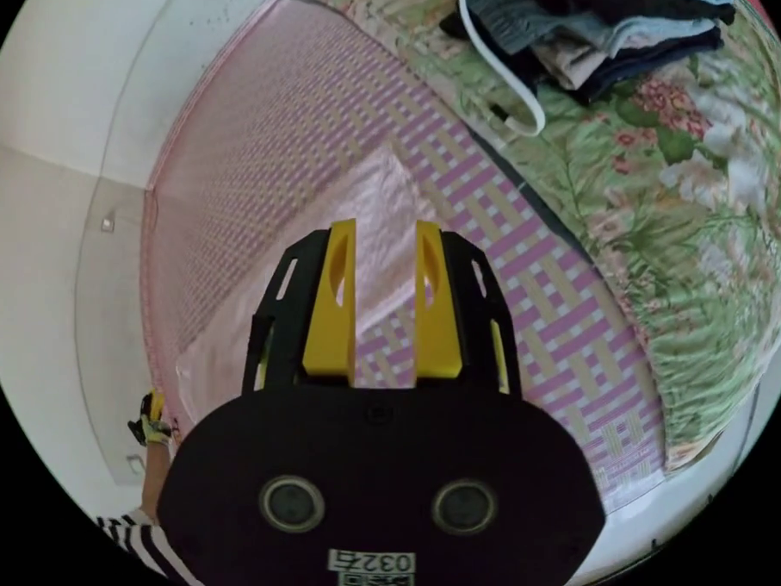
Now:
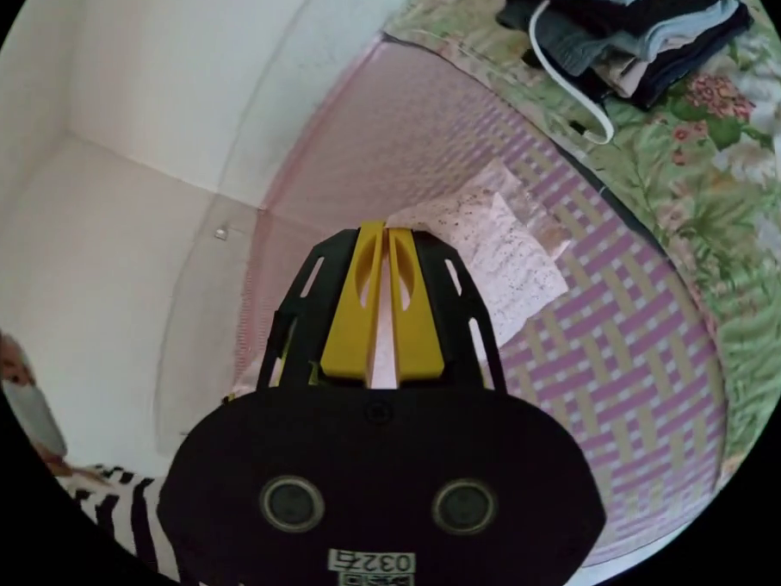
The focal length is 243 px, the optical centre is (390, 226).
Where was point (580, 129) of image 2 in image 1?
[502, 115]
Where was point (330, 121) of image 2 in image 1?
[217, 86]
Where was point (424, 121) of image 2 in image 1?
[318, 89]
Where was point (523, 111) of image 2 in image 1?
[433, 86]
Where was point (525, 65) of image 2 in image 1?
[442, 33]
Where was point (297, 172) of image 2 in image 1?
[182, 146]
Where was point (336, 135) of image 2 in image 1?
[222, 102]
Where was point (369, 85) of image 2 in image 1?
[263, 45]
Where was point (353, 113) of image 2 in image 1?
[242, 76]
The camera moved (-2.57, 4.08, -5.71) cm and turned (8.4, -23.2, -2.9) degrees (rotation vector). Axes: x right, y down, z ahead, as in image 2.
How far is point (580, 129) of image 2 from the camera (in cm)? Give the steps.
In image 1: (502, 115)
Lens distortion: too large to triangulate
Depth ≈ 24.5 cm
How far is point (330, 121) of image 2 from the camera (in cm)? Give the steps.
In image 1: (217, 86)
Lens distortion: too large to triangulate
Depth ≈ 130.7 cm
